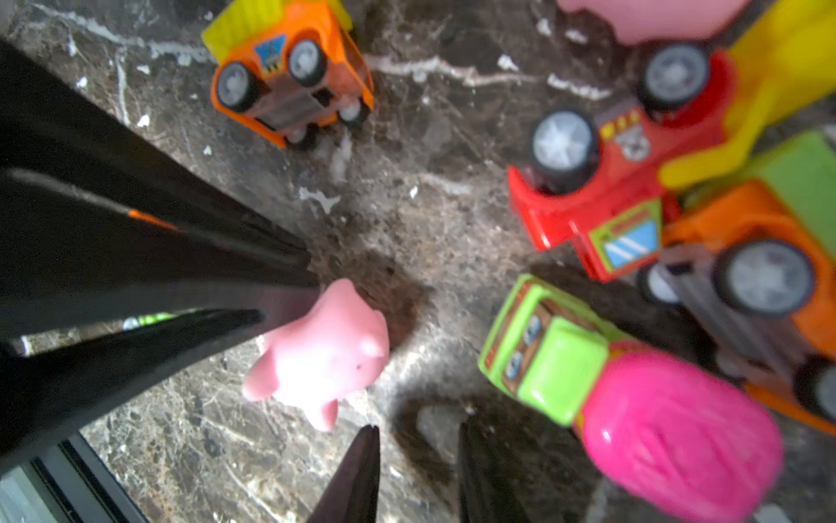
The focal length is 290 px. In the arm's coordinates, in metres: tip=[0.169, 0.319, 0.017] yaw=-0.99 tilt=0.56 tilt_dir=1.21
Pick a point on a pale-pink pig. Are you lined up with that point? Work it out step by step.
Pale-pink pig: at (325, 353)
Spot straight below the gripper: (422, 424)
Gap right in the picture ≈ -0.018 m
Gap up in the picture ≈ 0.029 m
Picture right, in the arm's axes = (cos(yaw), sin(yaw)) = (cos(-0.99), sin(-0.99)) = (0.549, -0.836)
Picture up, in the arm's axes = (-sin(yaw), cos(yaw)) = (0.836, 0.549)
Move = gap right · picture right + gap up · picture up = -0.018 · (0.549, -0.836) + 0.029 · (0.836, 0.549) = (0.014, 0.031) m
Target = tip + move = (0.169, 0.319) + (0.014, 0.031) = (0.183, 0.350) m
Length of the move = √(0.014² + 0.031²) = 0.034 m
Lined up (within 0.02 m)? 0.034 ≥ 0.02, so no
